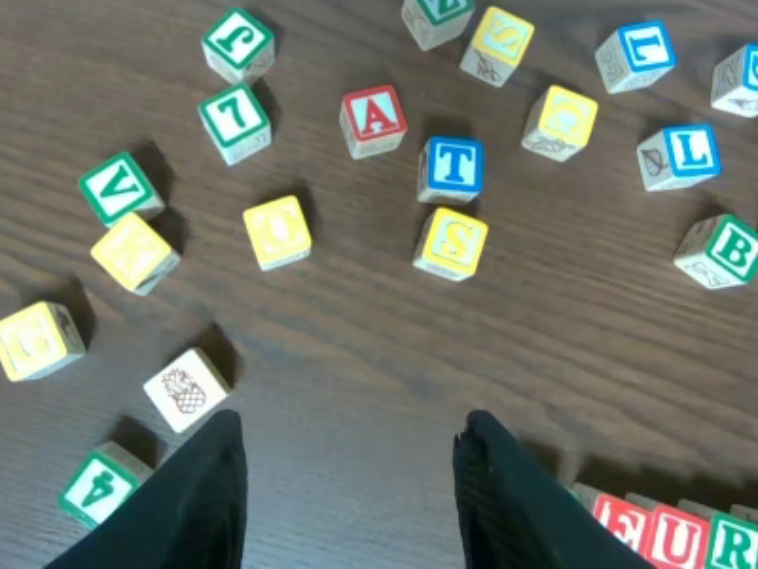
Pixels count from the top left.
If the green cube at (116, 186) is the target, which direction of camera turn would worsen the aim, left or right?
Right
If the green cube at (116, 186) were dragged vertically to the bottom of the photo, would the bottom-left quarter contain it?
Yes
